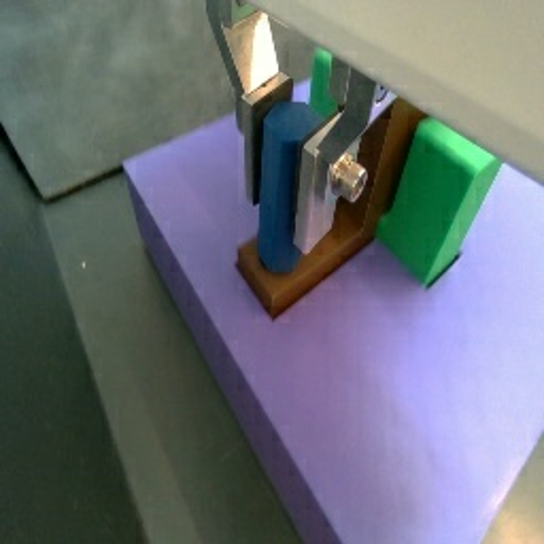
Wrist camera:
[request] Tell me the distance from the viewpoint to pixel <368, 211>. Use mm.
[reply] 168 mm
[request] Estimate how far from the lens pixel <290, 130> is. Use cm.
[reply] 12.4 cm
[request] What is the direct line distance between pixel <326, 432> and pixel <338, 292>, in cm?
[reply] 5.6 cm
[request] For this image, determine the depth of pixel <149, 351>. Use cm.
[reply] 20.8 cm
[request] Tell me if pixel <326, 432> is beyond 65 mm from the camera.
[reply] yes
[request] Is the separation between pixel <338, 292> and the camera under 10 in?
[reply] yes
